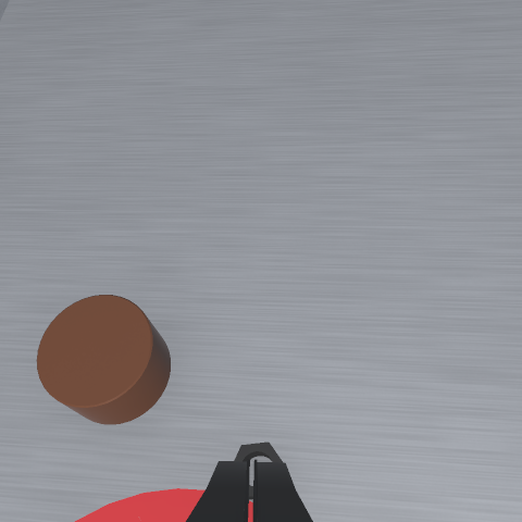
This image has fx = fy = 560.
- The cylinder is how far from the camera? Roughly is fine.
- 19 cm
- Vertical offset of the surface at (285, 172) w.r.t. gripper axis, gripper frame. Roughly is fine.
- Up: 9 cm
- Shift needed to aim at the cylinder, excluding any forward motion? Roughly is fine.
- Left: 5 cm, up: 2 cm
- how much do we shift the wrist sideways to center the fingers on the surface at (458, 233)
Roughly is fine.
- Right: 8 cm
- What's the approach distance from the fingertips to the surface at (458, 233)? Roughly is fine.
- 9 cm
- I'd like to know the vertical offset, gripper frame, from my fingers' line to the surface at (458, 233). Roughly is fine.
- Up: 6 cm
